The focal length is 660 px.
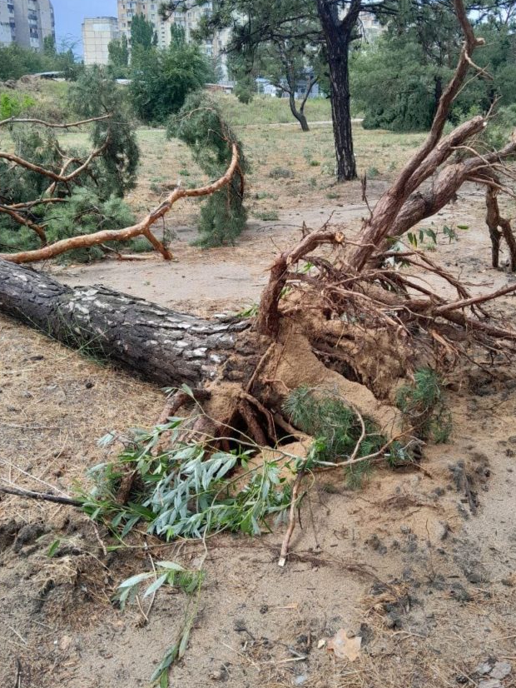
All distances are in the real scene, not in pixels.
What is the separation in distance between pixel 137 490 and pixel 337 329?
1230 millimetres

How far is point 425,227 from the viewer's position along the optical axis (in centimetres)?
815

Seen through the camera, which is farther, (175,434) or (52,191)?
(52,191)

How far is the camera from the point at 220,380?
126 inches

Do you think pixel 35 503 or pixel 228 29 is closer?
pixel 35 503

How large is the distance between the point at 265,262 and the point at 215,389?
155 inches

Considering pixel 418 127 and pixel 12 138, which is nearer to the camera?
pixel 12 138

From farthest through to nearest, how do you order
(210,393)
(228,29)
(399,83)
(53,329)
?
(399,83), (228,29), (53,329), (210,393)

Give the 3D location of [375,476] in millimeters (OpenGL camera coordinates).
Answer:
(488, -549, -2710)

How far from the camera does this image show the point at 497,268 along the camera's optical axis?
5992mm

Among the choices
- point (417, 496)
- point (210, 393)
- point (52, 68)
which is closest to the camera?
point (417, 496)

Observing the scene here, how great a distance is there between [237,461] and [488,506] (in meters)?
1.13

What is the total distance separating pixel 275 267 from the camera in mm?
2936

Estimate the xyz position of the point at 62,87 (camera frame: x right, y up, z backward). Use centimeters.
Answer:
(-1023, 1342, -3448)

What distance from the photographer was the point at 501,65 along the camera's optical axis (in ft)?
78.7

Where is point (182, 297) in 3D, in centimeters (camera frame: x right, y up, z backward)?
(-64, 40, -564)

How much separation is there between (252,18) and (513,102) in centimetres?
1609

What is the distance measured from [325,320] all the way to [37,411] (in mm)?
1569

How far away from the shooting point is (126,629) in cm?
216

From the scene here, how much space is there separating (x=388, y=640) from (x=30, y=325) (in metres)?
3.49

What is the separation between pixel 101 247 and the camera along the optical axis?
744 centimetres

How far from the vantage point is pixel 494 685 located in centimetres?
183

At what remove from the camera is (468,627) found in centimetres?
202
